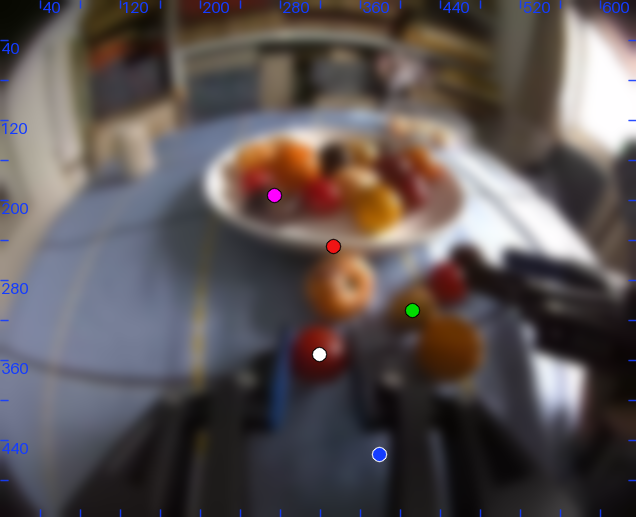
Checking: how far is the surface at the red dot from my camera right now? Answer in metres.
~0.140m
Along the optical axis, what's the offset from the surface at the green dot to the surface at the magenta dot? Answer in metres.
~0.055m
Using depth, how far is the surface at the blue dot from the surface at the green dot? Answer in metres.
~0.083m
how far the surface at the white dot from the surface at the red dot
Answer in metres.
~0.064m
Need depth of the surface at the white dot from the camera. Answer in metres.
~0.101m
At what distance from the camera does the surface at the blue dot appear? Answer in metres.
~0.096m
